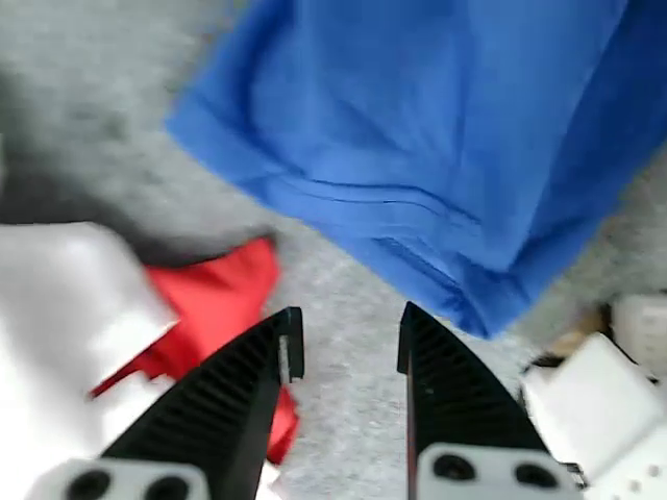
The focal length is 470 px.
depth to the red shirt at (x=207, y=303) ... 19.6 cm
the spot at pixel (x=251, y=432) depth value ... 9.3 cm
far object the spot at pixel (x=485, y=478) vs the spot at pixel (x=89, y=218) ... The spot at pixel (x=89, y=218)
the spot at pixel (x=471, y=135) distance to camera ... 18.7 cm
